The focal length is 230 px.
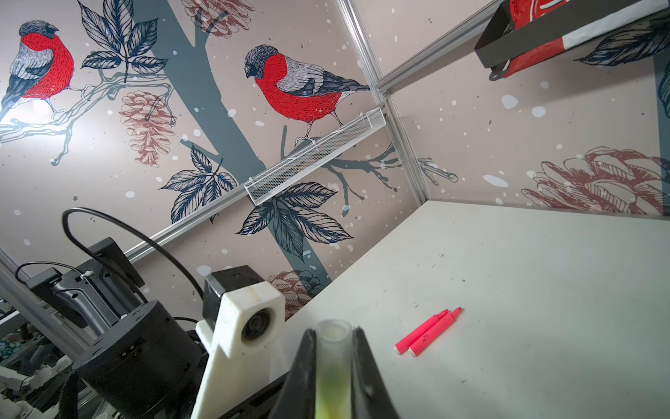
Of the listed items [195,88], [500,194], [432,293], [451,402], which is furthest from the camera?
[500,194]

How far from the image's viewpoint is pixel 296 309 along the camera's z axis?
76.1 cm

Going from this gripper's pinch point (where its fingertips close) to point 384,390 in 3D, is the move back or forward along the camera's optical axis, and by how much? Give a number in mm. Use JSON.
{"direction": "back", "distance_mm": 30}

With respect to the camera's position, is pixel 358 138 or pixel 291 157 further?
pixel 358 138

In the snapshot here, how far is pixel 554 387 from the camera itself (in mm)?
290

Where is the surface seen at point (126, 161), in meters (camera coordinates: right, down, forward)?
(-0.498, -0.101, 0.563)

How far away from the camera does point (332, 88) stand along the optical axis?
0.757 metres

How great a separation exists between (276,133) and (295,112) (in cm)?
8.7

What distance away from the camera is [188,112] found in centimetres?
60.7

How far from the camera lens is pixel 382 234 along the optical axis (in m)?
0.874

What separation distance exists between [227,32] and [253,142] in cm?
27.4

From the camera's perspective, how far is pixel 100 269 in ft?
1.022

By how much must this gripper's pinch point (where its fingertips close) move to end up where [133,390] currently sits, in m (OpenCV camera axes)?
(-0.138, 0.069, 0.068)

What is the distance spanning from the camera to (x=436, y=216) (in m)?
0.745

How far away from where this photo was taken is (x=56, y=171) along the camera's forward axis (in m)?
0.515

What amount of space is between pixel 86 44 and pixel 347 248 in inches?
32.21

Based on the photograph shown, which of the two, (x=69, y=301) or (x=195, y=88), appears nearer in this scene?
(x=69, y=301)

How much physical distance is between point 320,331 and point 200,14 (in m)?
0.793

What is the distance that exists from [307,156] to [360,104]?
0.277 meters

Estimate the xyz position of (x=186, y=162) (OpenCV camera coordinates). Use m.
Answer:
(-0.385, -0.107, 0.614)

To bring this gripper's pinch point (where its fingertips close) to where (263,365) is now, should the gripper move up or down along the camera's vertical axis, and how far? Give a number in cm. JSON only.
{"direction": "down", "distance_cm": 4.9}

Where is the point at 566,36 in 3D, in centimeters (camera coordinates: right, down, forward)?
(29.6, -20.3, 29.9)

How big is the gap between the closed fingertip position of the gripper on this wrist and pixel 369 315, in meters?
0.490

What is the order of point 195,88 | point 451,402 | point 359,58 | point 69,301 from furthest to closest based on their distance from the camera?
point 359,58
point 195,88
point 451,402
point 69,301

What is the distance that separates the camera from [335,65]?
0.754 meters

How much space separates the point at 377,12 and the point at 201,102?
0.553m

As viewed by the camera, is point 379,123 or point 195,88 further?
point 379,123
